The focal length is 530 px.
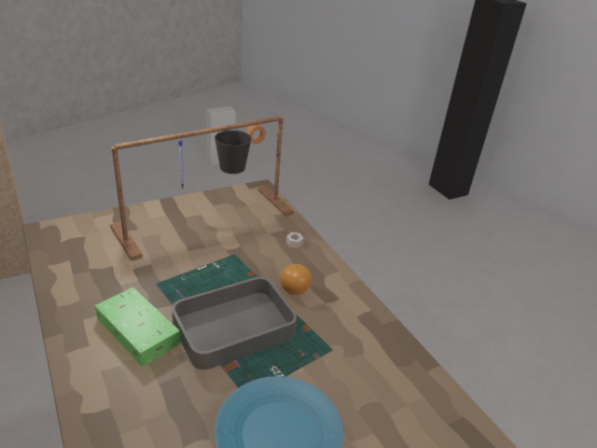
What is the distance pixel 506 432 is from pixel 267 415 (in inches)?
58.21

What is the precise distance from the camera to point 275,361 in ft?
3.463

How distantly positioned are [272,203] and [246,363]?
600 mm

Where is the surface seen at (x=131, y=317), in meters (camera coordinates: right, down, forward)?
(-0.339, 0.191, 1.069)

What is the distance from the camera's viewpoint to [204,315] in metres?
1.141

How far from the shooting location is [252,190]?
1.602 m

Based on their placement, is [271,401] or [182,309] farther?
[182,309]

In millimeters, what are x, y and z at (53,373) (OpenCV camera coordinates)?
(-460, 281, 987)

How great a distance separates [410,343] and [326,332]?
0.594ft

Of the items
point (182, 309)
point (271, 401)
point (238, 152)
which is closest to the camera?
point (271, 401)

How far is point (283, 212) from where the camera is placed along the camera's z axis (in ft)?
4.927

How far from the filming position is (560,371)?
2.339 metres

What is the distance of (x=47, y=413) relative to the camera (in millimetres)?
1950

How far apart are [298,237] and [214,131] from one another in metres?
0.350

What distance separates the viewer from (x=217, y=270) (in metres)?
1.277

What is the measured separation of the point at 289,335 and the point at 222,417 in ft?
0.784

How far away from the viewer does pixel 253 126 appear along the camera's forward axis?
1.385m

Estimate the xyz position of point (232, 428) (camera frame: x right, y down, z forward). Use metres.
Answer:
(-0.114, 0.355, 0.911)

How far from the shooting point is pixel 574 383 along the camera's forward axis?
2.287 meters

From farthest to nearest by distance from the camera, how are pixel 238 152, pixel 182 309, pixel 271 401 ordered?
pixel 238 152 → pixel 182 309 → pixel 271 401

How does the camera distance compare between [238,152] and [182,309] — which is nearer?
[182,309]

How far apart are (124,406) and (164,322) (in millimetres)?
182
